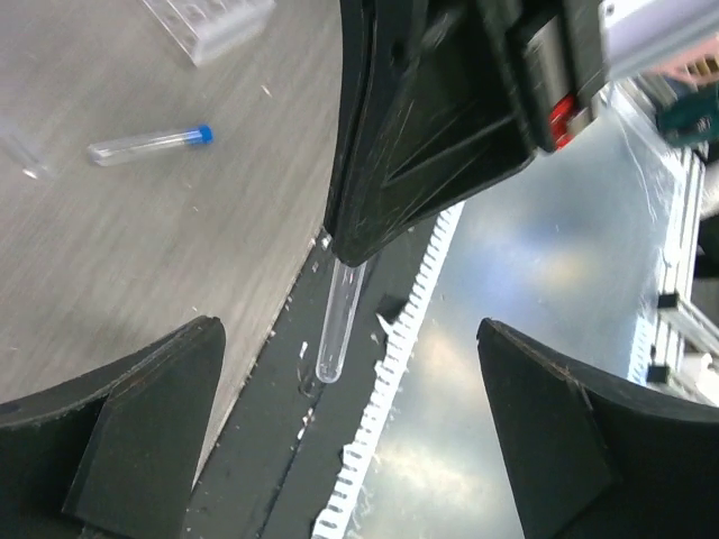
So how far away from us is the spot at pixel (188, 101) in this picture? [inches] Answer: The spot at pixel (188, 101) sits about 13.4 inches away.
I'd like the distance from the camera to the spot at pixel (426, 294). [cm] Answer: Looks like 42.8 centimeters.
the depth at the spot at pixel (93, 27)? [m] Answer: Maybe 0.313 meters.
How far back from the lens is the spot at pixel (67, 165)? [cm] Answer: Around 29.2 centimeters.
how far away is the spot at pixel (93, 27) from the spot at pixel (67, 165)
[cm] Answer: Roughly 10.6 centimeters in a straight line.
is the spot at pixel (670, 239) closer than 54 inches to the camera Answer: Yep.
